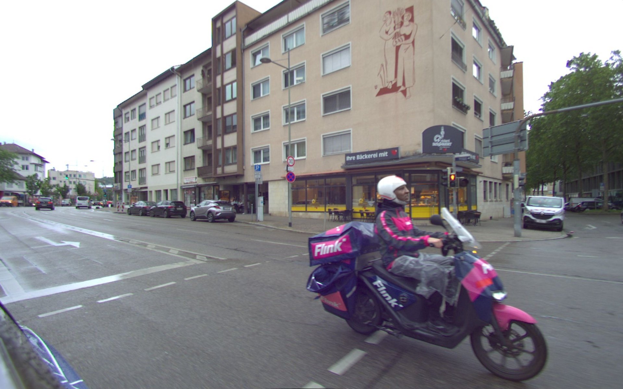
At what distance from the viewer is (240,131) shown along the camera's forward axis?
94.8ft

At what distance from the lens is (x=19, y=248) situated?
10.2 meters

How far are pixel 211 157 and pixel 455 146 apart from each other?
2251 cm

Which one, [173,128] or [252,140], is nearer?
[252,140]

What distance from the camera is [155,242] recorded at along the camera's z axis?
10965 mm

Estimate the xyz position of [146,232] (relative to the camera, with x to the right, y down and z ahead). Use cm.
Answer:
(-696, 167, 1406)

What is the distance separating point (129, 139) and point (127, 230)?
38.7 m

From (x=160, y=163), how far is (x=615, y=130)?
5175 centimetres

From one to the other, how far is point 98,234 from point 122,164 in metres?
41.7

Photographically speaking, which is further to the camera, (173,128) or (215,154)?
(173,128)

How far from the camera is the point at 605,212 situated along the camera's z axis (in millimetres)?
36432

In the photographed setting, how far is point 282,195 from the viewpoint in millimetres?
25706

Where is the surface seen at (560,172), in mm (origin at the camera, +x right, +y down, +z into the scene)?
(56230, -4387, 71694)

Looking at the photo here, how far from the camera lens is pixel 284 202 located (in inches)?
1003

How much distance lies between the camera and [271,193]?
1047 inches

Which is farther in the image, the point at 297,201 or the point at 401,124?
the point at 297,201

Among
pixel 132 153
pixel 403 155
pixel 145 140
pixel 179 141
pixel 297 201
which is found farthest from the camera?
pixel 132 153

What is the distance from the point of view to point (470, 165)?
20439mm

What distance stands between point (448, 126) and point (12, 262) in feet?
56.7

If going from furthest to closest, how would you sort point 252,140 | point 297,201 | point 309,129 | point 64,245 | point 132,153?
1. point 132,153
2. point 297,201
3. point 252,140
4. point 309,129
5. point 64,245

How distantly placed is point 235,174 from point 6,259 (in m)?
21.0

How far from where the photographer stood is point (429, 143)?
16.4m

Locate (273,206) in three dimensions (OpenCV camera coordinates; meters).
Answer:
(-2.69, 1.06, 26.38)
